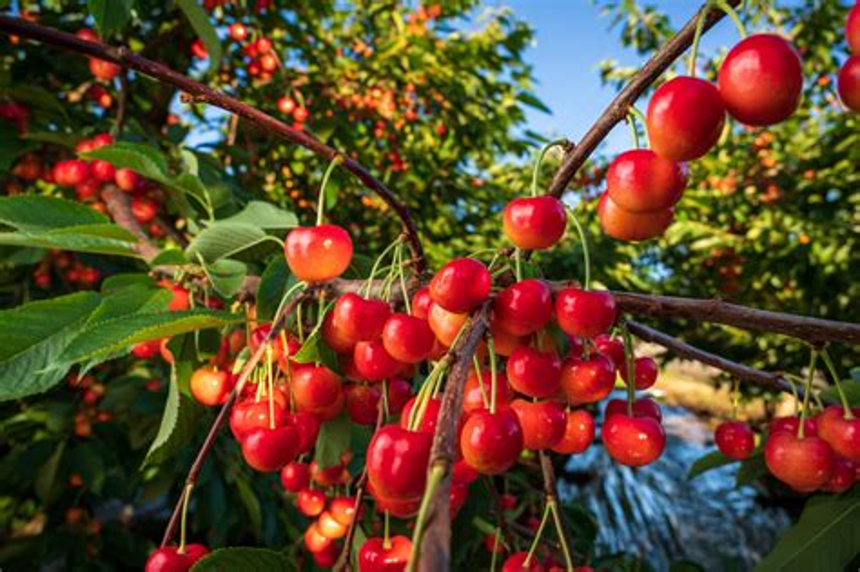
the brown branch near (227, 409) longest visible dimension (metres): 0.109
the brown branch near (227, 409) camera range (metres): 0.277
true width of the cherry near (761, 80) (metres): 0.025
range to the cherry near (761, 80) (metres): 0.215
straight-line distance the brown branch near (227, 409) to the green leaf near (332, 442) (metres): 0.082
real length of the cherry stem near (628, 365) (metres): 0.034
